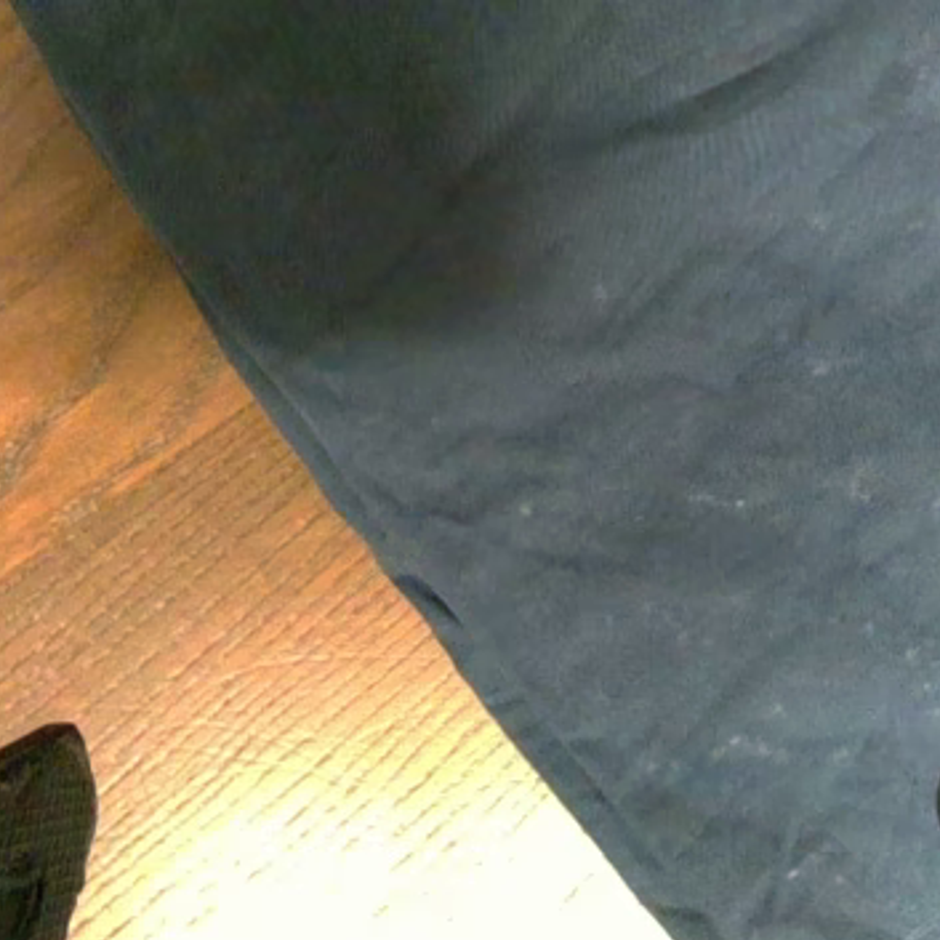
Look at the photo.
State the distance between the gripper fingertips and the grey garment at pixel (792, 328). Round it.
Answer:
0.15 m
